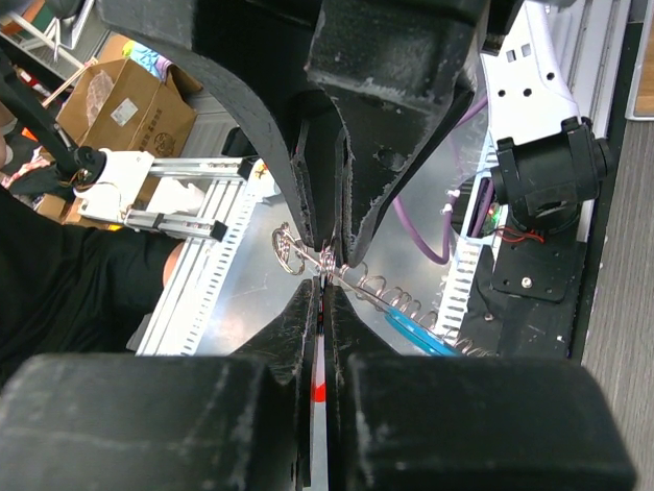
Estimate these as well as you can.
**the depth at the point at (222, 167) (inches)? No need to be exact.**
28

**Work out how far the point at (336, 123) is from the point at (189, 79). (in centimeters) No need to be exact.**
253

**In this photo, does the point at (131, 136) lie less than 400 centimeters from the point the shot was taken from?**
yes

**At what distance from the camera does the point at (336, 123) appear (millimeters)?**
133

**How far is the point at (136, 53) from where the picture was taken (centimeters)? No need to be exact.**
224

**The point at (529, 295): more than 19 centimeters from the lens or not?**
yes

